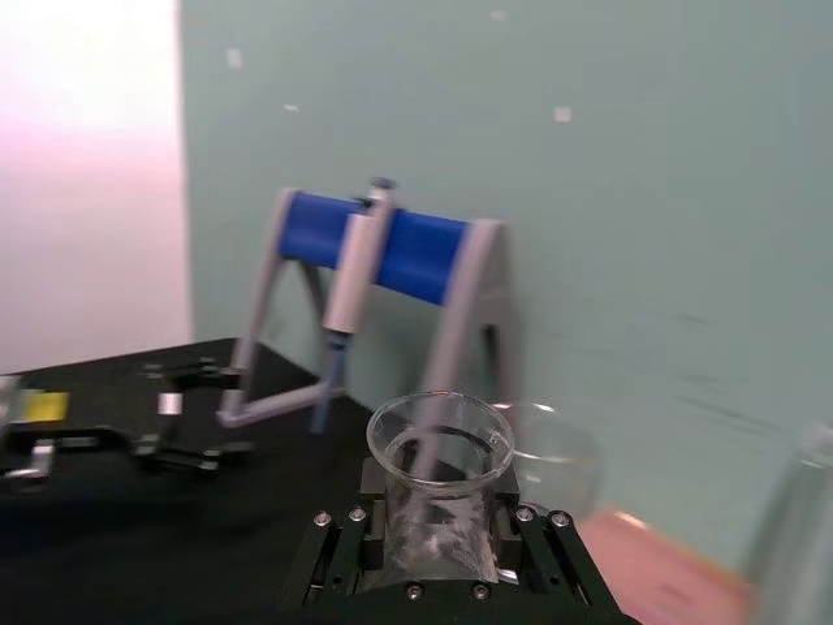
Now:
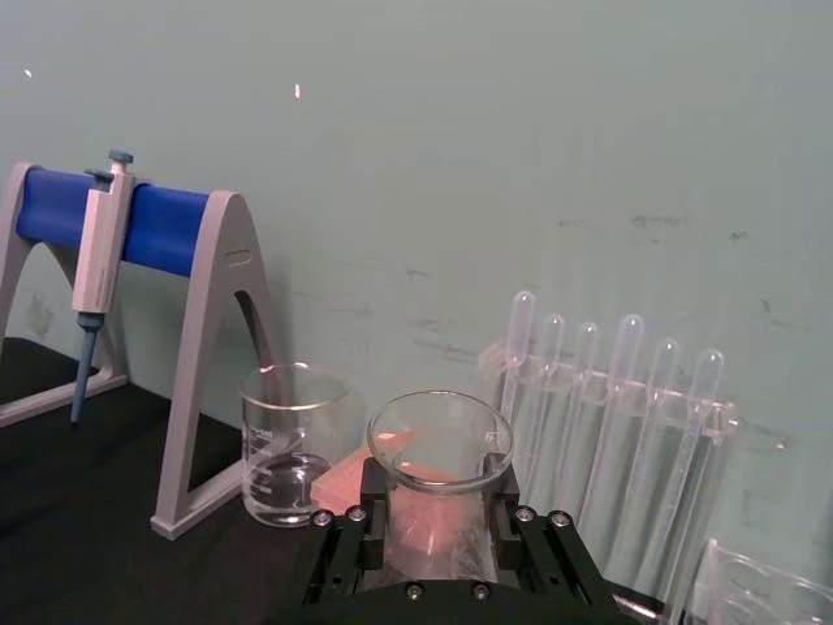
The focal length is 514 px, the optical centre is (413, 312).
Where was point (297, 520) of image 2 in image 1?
hidden
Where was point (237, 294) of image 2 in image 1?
[483, 327]
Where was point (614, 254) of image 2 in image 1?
out of view
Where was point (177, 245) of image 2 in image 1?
[430, 272]
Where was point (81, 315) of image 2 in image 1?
[328, 333]
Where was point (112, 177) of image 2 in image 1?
[375, 202]
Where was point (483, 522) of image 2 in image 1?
moved
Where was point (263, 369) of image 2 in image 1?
[501, 405]
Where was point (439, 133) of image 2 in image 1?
[749, 157]
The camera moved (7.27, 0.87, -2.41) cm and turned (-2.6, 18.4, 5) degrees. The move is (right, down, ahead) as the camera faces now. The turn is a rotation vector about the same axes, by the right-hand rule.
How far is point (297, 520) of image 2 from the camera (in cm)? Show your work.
Same point in image 1: hidden, so can't triangulate
Estimated depth ≈ 43.1 cm
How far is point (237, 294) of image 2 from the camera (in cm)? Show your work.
Same point in image 1: (483, 327)
Lens distortion: small
Without the rotation = (483, 327) rotated by (2.6, -18.4, -5) degrees = (317, 305)
Disparity in x = 317 - 237 = 80 px
Pixels from centre = 317 - 413 = -96 px
Depth = (focal length × move right - pixels from centre × move ahead) / disparity = (514 × 7.27 - (-96) × (-2.41)) / 80 = (3736.78 - 231.36) / 80 = 3505.42 / 80 = 43.8 cm
